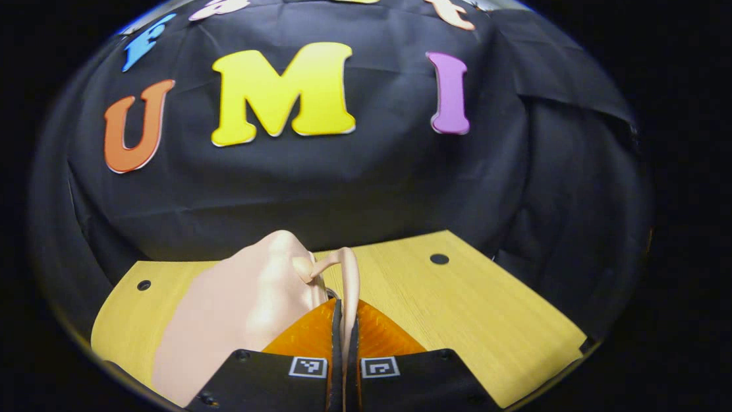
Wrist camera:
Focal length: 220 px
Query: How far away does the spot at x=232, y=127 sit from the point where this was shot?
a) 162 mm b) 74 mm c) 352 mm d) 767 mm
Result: c) 352 mm
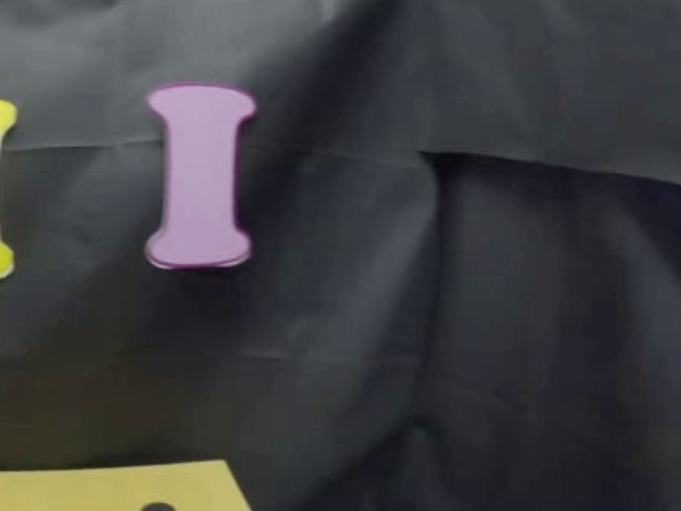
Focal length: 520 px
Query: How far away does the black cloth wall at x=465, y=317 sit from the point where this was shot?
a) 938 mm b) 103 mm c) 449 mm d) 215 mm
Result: a) 938 mm
